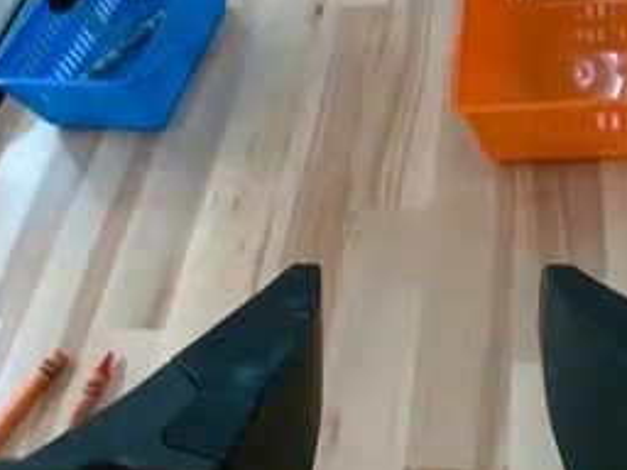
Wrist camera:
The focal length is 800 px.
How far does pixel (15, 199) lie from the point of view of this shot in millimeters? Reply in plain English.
In camera coordinates, pixel (15, 199) has a depth of 513 mm.

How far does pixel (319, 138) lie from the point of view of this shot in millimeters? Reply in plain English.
In camera coordinates, pixel (319, 138) has a depth of 470 mm.

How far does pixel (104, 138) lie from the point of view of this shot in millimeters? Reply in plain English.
In camera coordinates, pixel (104, 138) has a depth of 524 mm.

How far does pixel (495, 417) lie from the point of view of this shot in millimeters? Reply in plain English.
In camera coordinates, pixel (495, 417) has a depth of 346 mm.

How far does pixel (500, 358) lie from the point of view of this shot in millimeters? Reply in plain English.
In camera coordinates, pixel (500, 358) has a depth of 360 mm.

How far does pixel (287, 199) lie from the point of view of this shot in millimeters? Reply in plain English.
In camera coordinates, pixel (287, 199) has a depth of 449 mm.

